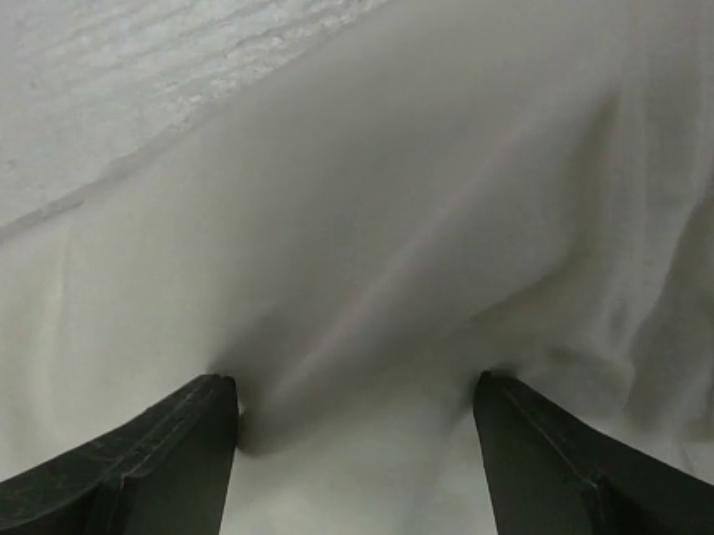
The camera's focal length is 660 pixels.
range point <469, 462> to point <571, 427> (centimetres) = 5.0
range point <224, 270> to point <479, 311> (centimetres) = 5.4
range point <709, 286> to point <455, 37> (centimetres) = 6.8
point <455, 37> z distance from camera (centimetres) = 11.4
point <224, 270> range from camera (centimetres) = 14.0
